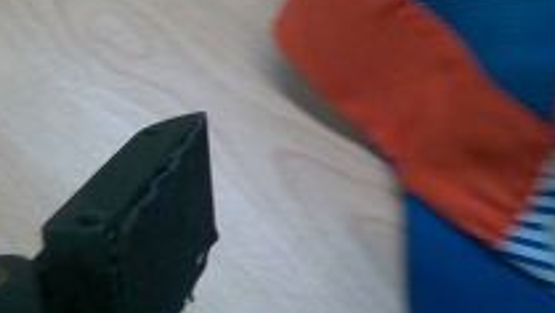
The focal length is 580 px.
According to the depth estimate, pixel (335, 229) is 158 millimetres from the camera.
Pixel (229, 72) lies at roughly 182 millimetres from the camera.
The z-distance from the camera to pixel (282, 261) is 154 millimetres.
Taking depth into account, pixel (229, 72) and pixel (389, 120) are 54 millimetres apart.
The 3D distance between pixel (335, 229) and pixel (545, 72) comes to 68 millimetres.
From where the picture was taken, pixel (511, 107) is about 138 millimetres away.
